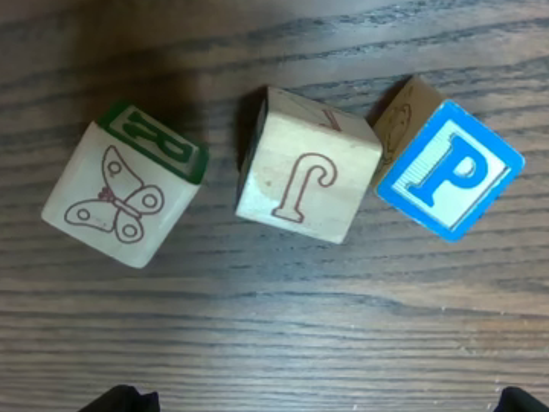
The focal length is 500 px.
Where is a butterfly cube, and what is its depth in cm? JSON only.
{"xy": [124, 186], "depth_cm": 12.2}
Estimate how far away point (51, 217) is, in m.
0.124
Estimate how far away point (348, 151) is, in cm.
12.3
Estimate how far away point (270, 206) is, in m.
0.128
